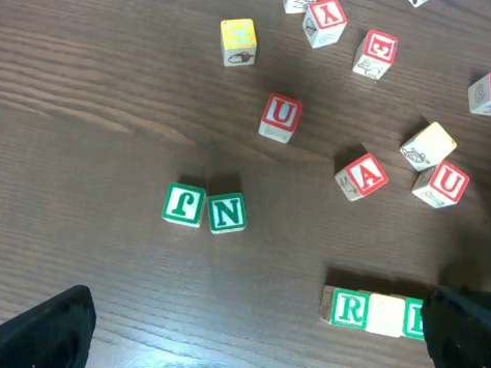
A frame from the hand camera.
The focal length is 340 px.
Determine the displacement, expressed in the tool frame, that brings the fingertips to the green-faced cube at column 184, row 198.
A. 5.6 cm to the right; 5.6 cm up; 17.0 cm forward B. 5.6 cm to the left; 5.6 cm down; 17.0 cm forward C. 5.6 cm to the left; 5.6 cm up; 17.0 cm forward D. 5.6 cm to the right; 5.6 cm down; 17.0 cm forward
B
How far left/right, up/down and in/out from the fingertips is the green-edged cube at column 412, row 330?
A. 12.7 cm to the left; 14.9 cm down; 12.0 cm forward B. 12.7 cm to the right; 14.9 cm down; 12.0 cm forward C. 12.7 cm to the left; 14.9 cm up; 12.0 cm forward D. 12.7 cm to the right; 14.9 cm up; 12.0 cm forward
B
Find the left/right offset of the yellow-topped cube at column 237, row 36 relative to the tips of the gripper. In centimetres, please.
1.5 cm to the left
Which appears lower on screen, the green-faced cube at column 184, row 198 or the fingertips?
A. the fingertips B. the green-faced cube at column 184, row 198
A
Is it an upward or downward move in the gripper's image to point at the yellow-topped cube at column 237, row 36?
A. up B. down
A
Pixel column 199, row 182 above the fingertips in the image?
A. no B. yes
B
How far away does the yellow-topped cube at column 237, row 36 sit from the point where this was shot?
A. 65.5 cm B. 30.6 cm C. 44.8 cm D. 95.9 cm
B
